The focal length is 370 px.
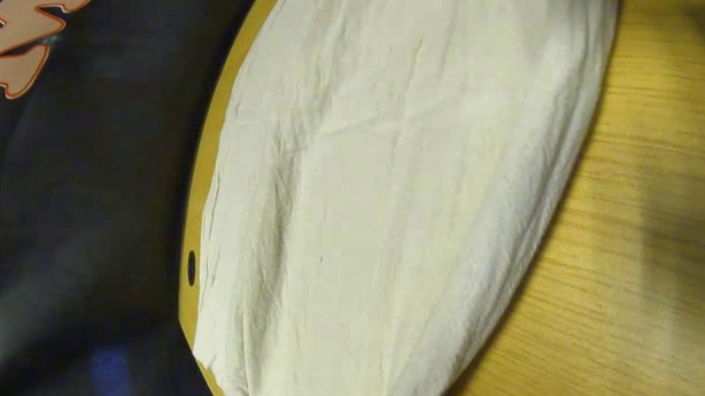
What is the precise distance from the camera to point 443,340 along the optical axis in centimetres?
10.4

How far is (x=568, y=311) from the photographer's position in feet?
0.270

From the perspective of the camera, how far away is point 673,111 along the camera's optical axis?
6.6cm

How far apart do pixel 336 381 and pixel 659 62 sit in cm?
19.5

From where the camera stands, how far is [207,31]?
54.3cm

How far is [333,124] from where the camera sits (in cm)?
19.3

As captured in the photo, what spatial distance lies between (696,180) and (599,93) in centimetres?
3.9

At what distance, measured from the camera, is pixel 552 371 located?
0.081 m

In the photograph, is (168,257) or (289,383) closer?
(289,383)

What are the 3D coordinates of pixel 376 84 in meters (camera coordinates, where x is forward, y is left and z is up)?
(0.169, -0.009, 0.062)

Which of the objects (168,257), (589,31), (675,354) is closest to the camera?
(675,354)

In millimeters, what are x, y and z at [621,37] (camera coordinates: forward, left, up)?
(79, -74, 62)

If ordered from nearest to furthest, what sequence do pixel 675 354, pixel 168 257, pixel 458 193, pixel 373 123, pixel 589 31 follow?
pixel 675 354, pixel 589 31, pixel 458 193, pixel 373 123, pixel 168 257

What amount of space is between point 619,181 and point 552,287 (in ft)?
0.127

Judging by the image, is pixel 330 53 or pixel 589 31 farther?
pixel 330 53

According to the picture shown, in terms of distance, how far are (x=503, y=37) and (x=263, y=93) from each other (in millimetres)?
220

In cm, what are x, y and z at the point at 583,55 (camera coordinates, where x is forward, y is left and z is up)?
(8.4, -6.2, 5.2)

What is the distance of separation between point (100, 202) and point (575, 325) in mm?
651

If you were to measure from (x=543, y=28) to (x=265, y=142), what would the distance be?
0.197 metres

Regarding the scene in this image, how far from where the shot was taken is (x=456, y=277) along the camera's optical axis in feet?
0.351

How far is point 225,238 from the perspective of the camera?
307mm

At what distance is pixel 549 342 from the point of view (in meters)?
0.084
